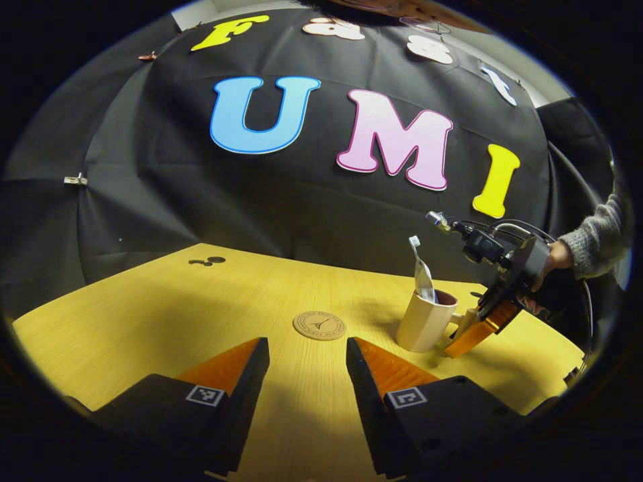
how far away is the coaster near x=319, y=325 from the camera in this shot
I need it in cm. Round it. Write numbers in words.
thirty-four centimetres
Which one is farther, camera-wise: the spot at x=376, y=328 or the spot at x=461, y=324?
the spot at x=376, y=328
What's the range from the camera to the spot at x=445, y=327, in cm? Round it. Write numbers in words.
twenty-eight centimetres
